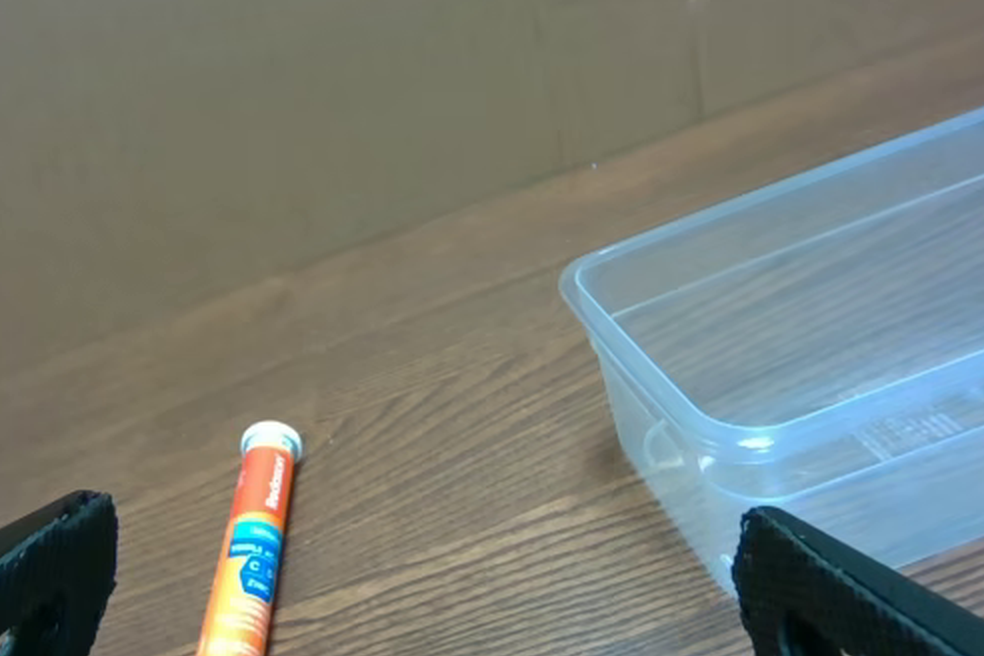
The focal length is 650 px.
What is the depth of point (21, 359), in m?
0.614
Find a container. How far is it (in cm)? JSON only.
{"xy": [825, 321], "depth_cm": 35.2}
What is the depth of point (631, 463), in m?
0.312
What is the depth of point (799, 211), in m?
0.293
